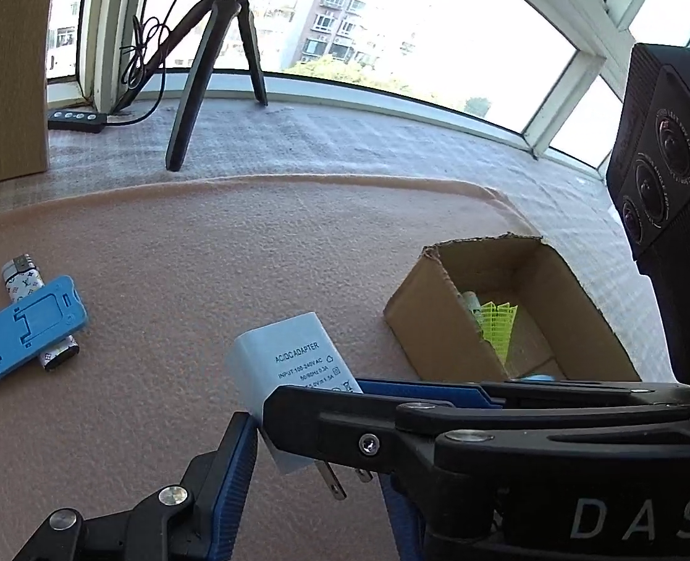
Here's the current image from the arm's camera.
**Question:** What distance is the black tripod at column 202, row 62 from the camera at? Answer in a sentence.
**Answer:** The black tripod at column 202, row 62 appears at a camera distance of 26.6 centimetres.

**Question:** From the camera's viewpoint, is pixel column 172, row 495 closer in than pixel column 48, row 68? (yes/no)
**Answer:** Yes.

**Question:** dist pixel column 48, row 68 to the black tripod at column 202, row 62? Answer in a sentence.
**Answer:** The distance from pixel column 48, row 68 to the black tripod at column 202, row 62 is 21.6 centimetres.

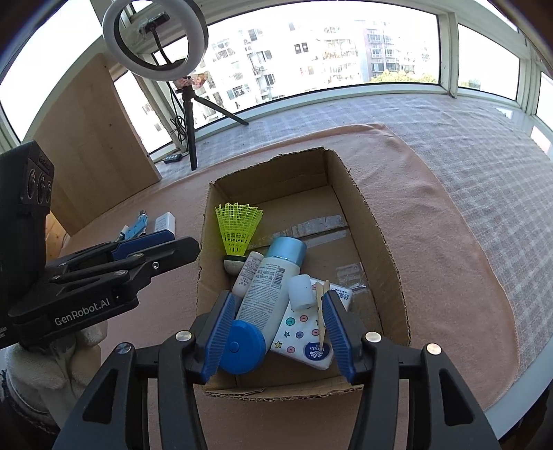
**Question:** What distance is pixel column 432, row 276 from the camera at? Answer in a sentence.
**Answer:** Pixel column 432, row 276 appears at a camera distance of 19.3 centimetres.

**Question:** From the camera's viewpoint, is pixel column 133, row 247 closer in than pixel column 375, row 343? (yes/no)
**Answer:** No.

**Question:** dist pixel column 215, row 219 to the dotted tissue pack at column 303, row 332? Answer in a sentence.
**Answer:** The distance from pixel column 215, row 219 to the dotted tissue pack at column 303, row 332 is 17.1 centimetres.

